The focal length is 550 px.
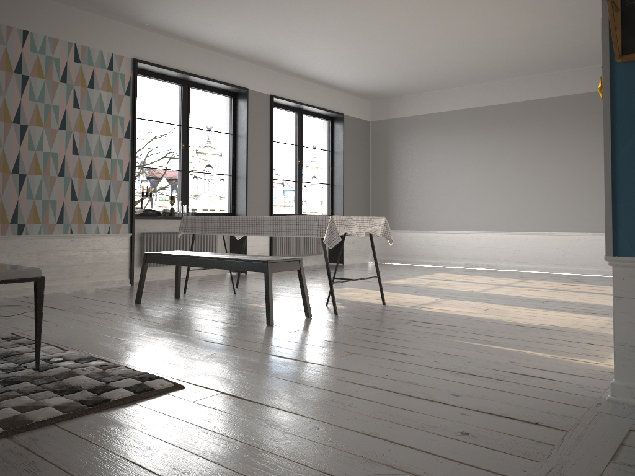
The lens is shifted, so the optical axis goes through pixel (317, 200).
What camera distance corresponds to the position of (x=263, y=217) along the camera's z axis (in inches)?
188

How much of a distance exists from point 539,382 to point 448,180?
22.7ft

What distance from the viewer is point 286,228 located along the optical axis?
15.1 ft

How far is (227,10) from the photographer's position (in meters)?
5.88

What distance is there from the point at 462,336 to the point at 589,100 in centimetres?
580

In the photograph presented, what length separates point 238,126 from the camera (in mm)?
7826

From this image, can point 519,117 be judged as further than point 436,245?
No

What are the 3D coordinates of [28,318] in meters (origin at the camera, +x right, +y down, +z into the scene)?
(-2.19, 0.89, 4.15)

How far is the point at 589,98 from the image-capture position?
26.0 ft

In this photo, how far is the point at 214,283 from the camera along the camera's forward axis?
6498mm

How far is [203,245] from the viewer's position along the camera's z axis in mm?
7397

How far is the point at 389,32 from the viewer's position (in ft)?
21.5

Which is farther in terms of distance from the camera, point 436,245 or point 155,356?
point 436,245

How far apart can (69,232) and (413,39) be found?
457 cm

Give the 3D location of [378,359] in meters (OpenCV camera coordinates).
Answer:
(0.33, 0.85, 2.94)

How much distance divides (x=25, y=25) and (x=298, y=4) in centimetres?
273

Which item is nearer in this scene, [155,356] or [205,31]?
[155,356]

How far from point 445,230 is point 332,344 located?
6326 mm

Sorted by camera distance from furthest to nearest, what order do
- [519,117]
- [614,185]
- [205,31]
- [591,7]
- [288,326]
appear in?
1. [519,117]
2. [205,31]
3. [591,7]
4. [288,326]
5. [614,185]

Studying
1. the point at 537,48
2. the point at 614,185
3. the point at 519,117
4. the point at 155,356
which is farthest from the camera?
the point at 519,117

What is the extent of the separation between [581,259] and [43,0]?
7.56 meters

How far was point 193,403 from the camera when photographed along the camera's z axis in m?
2.21

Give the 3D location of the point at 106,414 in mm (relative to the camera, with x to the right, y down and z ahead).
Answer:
(-797, 812, 2076)
